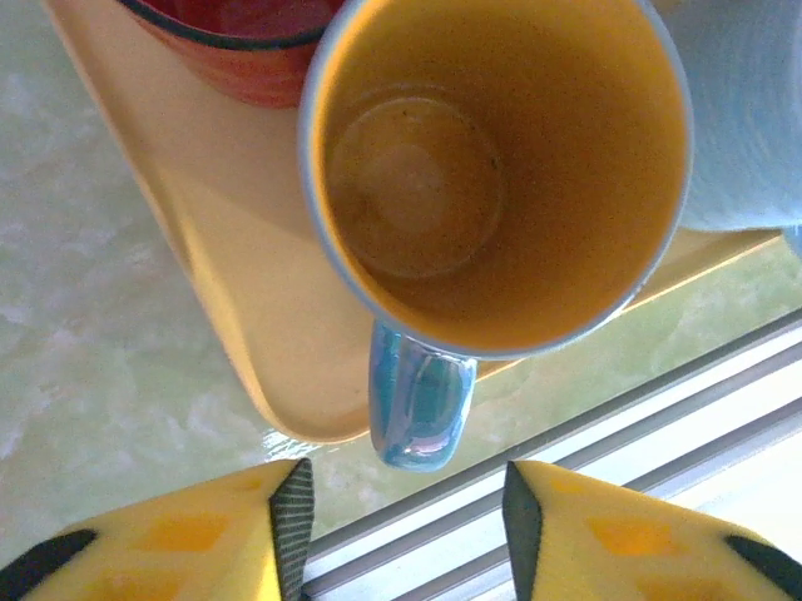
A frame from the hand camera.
Operator: Of the two sideways gaps around the yellow tray at pixel [238, 313], is the gap to the left border the smaller one?
Robot: yes
Operator: If this photo were printed on thin paper and viewed from the printed side, on which side would the yellow tray at pixel [238, 313] be: left or right?
Robot: left
